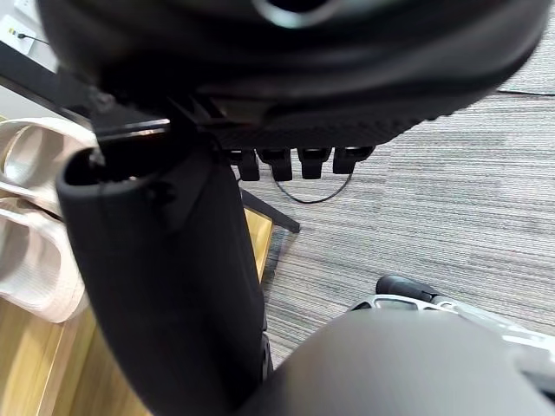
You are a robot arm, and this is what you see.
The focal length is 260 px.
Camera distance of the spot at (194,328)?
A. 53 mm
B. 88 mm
A.
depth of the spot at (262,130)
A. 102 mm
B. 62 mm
B.
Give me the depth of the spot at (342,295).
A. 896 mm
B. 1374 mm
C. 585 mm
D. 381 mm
C.
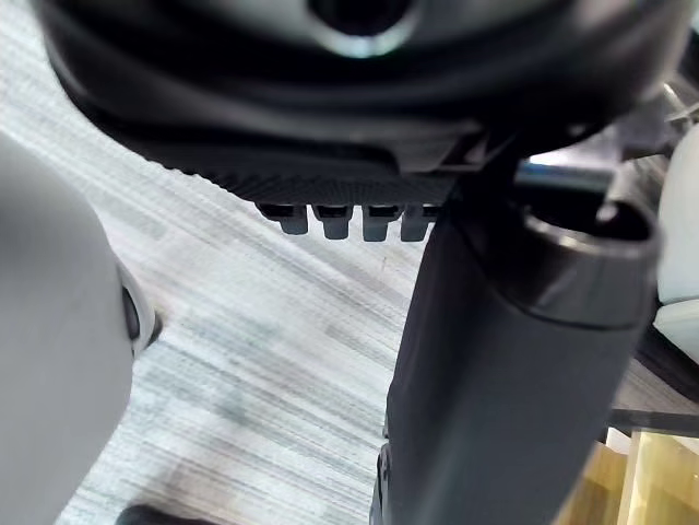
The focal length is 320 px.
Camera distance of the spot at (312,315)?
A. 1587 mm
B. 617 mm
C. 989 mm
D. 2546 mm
B.
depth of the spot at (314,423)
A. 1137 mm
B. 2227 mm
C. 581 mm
C.
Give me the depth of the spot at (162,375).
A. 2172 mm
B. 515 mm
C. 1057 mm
B.
